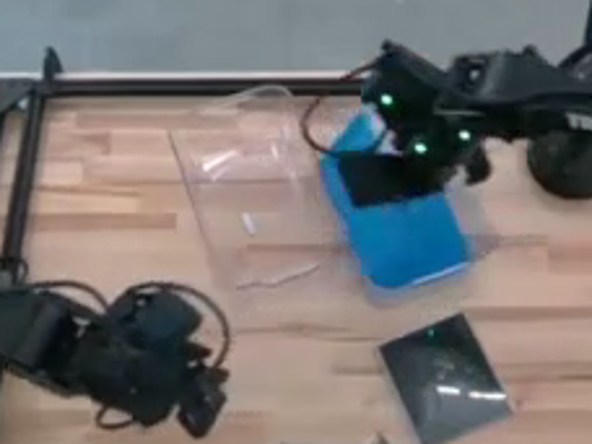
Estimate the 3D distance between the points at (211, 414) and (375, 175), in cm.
29.1
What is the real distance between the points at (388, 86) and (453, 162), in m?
0.12
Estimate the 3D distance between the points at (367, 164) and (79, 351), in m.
0.34
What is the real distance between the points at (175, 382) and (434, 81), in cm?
39.7
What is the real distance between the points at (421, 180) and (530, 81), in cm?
18.1
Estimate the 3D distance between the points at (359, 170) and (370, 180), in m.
0.01
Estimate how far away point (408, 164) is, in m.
0.88
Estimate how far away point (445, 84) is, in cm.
78.8
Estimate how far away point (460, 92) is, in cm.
78.2
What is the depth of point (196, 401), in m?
0.81
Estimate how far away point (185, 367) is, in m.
0.85
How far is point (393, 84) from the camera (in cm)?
78.8
